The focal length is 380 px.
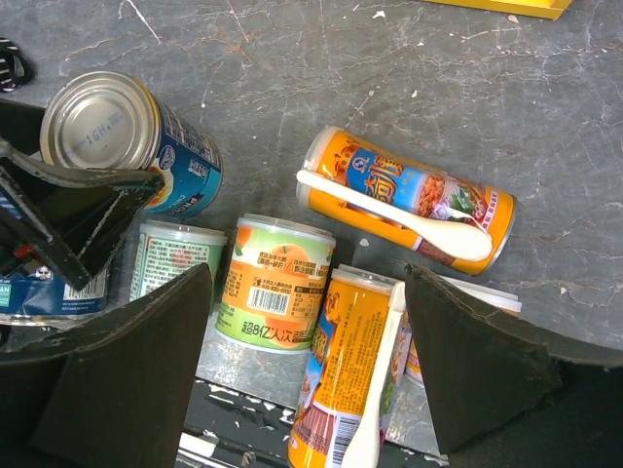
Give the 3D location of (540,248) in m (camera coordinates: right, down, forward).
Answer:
(0.182, 0.010, 0.298)

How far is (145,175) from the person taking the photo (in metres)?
0.233

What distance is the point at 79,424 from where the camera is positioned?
6.6cm

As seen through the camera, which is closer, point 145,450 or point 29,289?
point 145,450

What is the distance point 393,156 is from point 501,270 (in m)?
0.129

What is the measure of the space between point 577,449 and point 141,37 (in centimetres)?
43.8

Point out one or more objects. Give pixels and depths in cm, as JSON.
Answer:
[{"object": "short orange can", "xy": [277, 283], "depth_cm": 25.4}, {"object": "blue-labelled can", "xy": [128, 146], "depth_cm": 24.0}, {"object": "spoon", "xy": [365, 442], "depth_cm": 23.8}]

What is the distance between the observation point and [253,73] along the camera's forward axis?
13.71 inches

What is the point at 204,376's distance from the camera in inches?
13.01

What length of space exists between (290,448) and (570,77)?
0.360 metres

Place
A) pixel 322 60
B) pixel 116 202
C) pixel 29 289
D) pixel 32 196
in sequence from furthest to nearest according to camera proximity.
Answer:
pixel 322 60, pixel 29 289, pixel 116 202, pixel 32 196

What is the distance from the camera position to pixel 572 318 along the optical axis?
29.0cm

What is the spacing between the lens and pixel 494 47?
1.040 feet

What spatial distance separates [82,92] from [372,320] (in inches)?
9.52

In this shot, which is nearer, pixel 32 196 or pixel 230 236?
pixel 32 196

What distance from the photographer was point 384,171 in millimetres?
256

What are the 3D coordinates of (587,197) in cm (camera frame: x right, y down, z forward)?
(21.7, -3.0, 29.6)

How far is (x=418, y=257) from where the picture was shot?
0.312 metres
